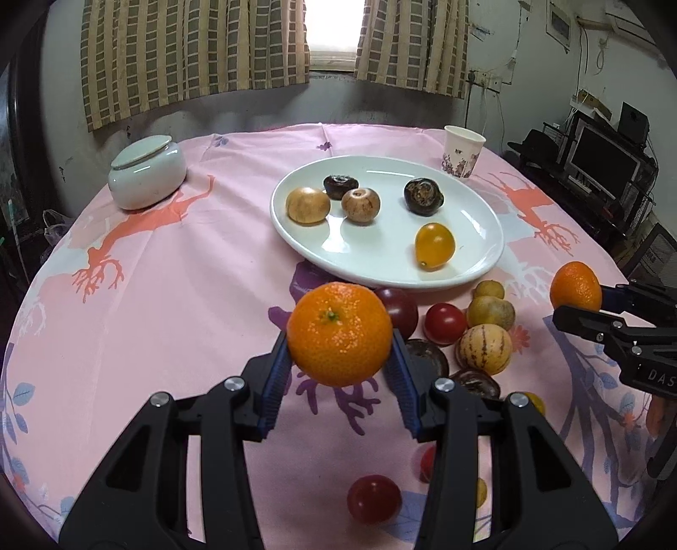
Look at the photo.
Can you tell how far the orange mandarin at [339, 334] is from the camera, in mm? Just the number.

93

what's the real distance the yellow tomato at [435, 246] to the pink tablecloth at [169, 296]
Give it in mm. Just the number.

239

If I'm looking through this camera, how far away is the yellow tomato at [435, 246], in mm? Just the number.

212

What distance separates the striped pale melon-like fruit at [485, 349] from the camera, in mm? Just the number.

144

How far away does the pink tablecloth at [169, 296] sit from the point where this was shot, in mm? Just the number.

196

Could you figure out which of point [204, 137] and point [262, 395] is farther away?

point [204, 137]

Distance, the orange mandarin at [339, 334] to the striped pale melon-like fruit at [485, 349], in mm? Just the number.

111

